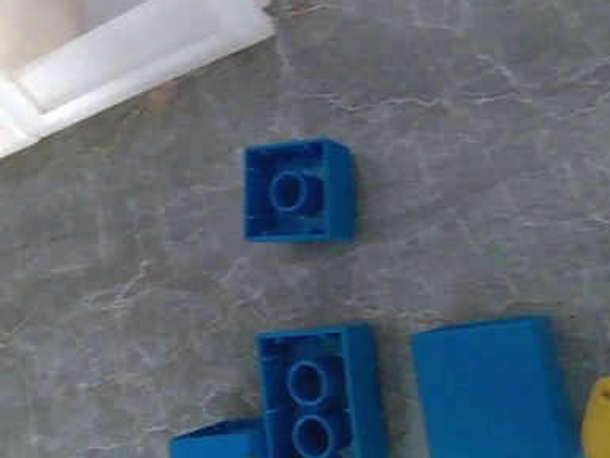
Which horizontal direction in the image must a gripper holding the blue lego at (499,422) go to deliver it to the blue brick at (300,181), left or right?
left

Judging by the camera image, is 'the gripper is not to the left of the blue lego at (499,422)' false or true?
false

